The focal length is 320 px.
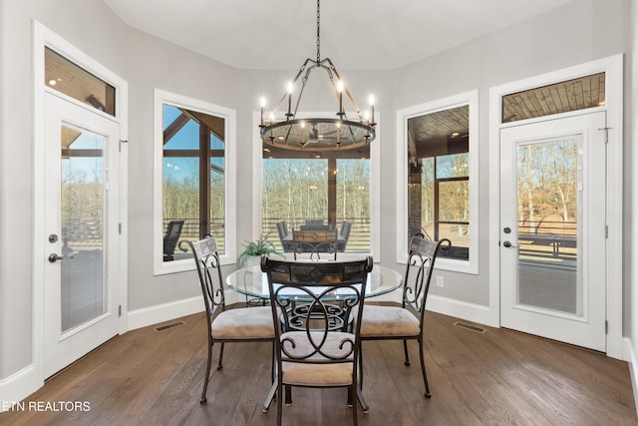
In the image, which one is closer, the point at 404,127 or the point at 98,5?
the point at 98,5

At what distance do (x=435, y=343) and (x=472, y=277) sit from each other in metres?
1.03

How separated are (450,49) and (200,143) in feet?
10.4

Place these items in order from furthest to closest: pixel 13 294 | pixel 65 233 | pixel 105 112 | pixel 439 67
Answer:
pixel 439 67, pixel 105 112, pixel 65 233, pixel 13 294

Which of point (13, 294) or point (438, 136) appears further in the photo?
point (438, 136)

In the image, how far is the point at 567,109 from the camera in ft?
9.71

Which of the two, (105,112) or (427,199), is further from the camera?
(427,199)

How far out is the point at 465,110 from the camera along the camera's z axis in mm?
3699

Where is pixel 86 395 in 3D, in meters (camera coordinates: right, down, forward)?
(-1.54, 1.21, 2.14)

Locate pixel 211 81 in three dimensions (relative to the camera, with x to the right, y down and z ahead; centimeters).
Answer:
(-132, -162, 396)

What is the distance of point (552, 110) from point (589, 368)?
225cm

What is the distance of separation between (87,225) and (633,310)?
14.6 ft

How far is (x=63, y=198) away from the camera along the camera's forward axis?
8.28ft

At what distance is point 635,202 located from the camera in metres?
2.41

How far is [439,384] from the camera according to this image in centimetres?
227

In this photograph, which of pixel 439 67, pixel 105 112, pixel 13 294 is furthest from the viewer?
pixel 439 67

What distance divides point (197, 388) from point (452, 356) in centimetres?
201

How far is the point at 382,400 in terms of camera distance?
2.08m

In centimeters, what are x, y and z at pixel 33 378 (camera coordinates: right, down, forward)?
(-193, 112, 218)

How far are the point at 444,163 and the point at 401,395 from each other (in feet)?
9.02

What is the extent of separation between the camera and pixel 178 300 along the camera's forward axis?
3.70 metres

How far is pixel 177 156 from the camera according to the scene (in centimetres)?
381

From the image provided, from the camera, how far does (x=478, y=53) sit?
3527 millimetres
